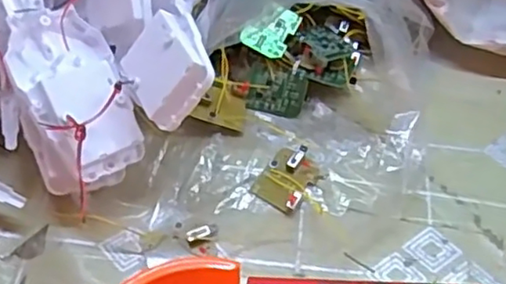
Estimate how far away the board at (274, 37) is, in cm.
45.7
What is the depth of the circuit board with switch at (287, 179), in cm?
41.6
